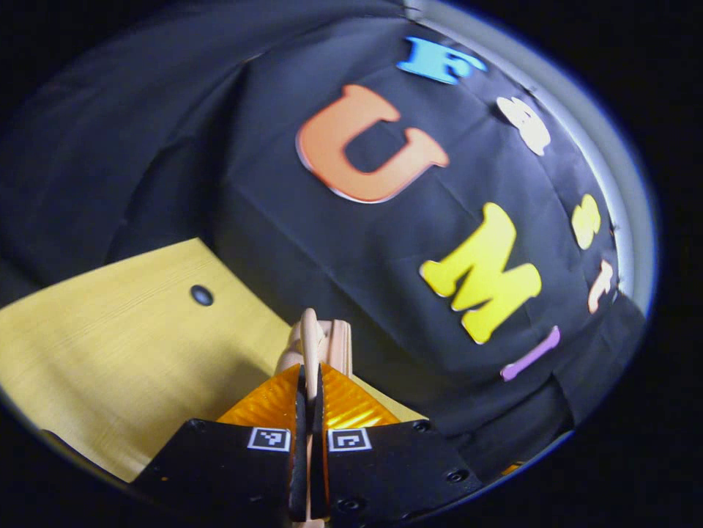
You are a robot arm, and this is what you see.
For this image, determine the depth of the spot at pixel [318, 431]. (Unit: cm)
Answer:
6.5cm
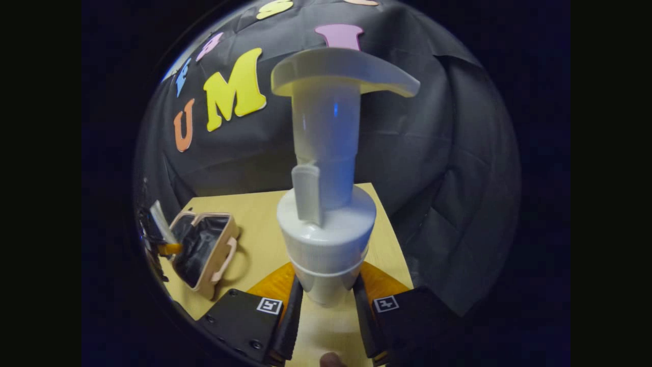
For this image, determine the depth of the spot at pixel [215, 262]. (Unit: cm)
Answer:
32.6cm
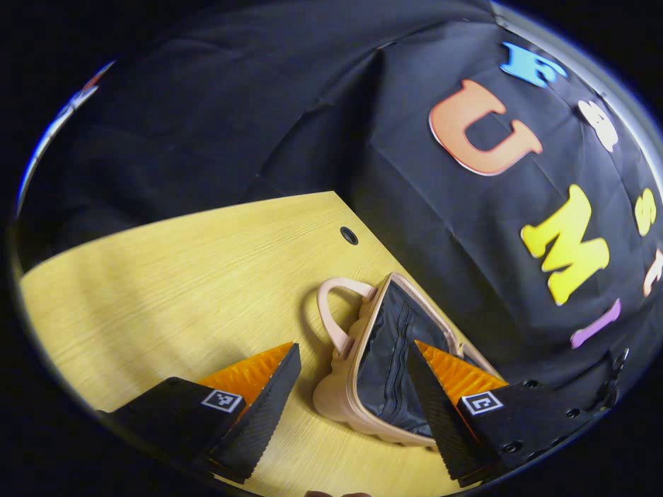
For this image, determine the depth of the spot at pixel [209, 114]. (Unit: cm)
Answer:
38.6cm
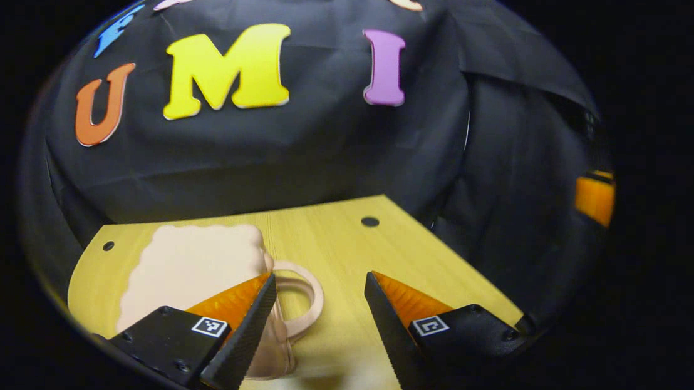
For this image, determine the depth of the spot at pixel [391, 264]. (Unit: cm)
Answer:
40.8cm
